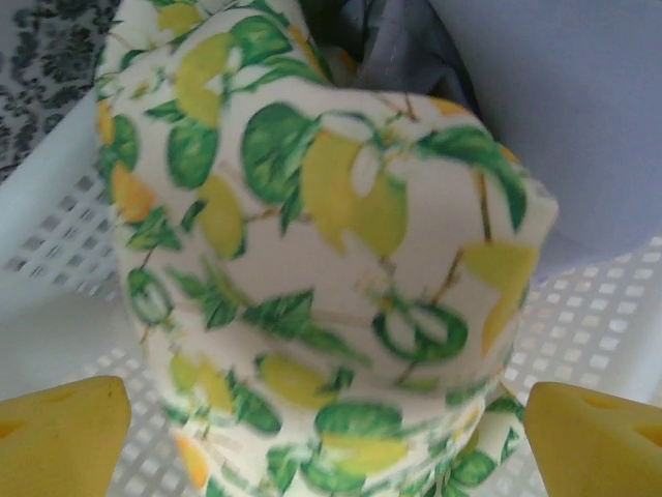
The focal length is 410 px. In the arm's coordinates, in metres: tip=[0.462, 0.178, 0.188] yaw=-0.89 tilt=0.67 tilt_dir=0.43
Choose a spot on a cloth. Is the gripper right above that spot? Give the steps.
Cloth: pixel (327, 245)
Where the gripper would land: (322, 396)
Gap right in the picture ≈ -0.003 m
Gap up in the picture ≈ 0.033 m
Picture right, in the arm's axes = (cos(yaw), sin(yaw)) = (cos(-0.89), sin(-0.89)) = (0.629, -0.777)
Picture up, in the arm's axes = (-sin(yaw), cos(yaw)) = (0.777, 0.629)
Move = gap right · picture right + gap up · picture up = -0.003 · (0.629, -0.777) + 0.033 · (0.777, 0.629) = (0.024, 0.023) m
New position = tip + move = (0.462, 0.178) + (0.024, 0.023) = (0.486, 0.201) m
Distance to move = √(0.024² + 0.023²) = 0.033 m
Lined up (within 0.02 m)? 0.033 ≥ 0.02, so no
